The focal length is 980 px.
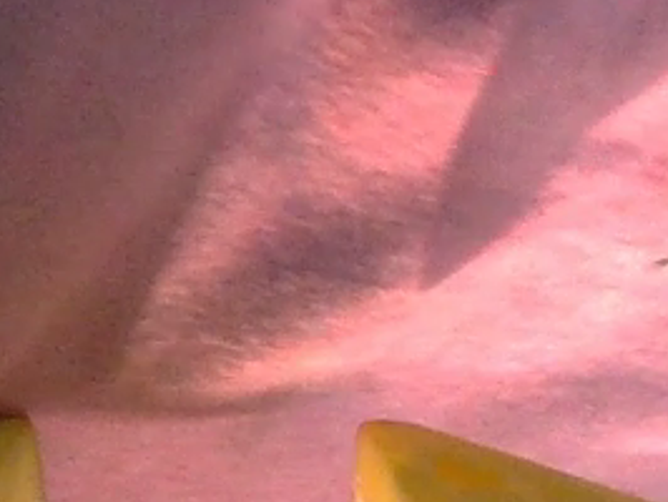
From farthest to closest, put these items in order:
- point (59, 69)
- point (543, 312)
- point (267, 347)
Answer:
1. point (543, 312)
2. point (267, 347)
3. point (59, 69)

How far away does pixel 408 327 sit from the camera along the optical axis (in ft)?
0.387

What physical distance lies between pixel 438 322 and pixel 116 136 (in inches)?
1.96

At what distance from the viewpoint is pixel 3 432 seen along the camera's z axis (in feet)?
0.278

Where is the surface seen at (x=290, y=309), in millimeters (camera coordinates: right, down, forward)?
(-5, 6, 106)

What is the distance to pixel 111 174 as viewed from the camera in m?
0.088

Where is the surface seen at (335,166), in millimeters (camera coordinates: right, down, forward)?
(0, -9, 102)

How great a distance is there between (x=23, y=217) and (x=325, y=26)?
35mm

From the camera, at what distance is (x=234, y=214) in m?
0.098

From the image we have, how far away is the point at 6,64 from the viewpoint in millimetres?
77

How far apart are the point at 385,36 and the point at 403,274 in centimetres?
2.7

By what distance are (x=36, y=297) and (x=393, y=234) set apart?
40 mm

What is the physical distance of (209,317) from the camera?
0.334 ft

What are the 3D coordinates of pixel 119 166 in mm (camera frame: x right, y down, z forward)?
(-20, -8, 88)

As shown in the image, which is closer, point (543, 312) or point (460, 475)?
point (460, 475)

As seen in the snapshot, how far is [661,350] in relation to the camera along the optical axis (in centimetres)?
14.8

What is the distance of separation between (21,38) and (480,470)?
51 millimetres

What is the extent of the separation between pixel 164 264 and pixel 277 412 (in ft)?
0.091

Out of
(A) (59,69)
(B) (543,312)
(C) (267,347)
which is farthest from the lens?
(B) (543,312)

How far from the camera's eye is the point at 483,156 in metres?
0.112

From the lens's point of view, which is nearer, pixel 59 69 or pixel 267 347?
pixel 59 69

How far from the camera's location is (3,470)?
0.081 meters
